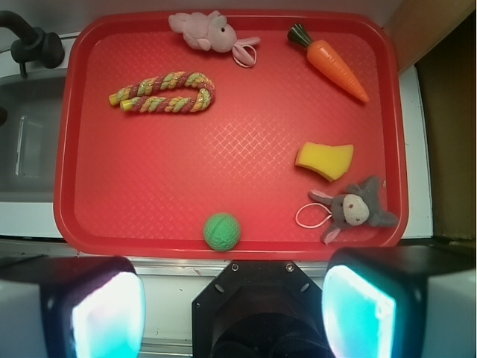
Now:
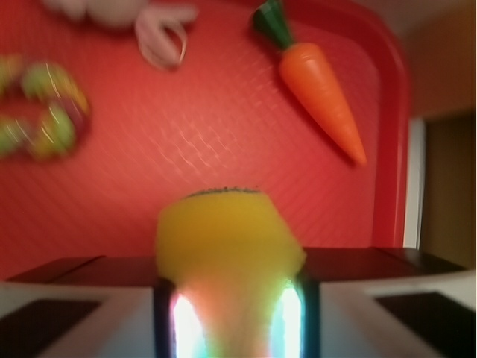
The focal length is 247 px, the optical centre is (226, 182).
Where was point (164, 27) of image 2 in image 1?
[245, 48]
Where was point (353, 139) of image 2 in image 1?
[358, 88]
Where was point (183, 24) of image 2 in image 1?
[253, 46]
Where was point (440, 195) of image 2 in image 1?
[432, 117]
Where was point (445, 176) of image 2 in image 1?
[433, 104]
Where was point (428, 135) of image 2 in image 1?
[419, 81]
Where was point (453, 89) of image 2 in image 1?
[415, 45]
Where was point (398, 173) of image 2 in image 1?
[393, 104]
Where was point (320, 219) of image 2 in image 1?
[345, 139]
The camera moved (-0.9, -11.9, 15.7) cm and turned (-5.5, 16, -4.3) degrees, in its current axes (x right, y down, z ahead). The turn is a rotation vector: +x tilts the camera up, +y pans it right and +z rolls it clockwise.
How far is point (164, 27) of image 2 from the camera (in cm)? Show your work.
Match in image 1: (245, 48)
Lens distortion: too large to triangulate
Estimated depth ≈ 17.4 cm
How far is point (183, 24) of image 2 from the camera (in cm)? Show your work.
Match in image 1: (253, 46)
Lens distortion: too large to triangulate
Estimated depth ≈ 17.9 cm
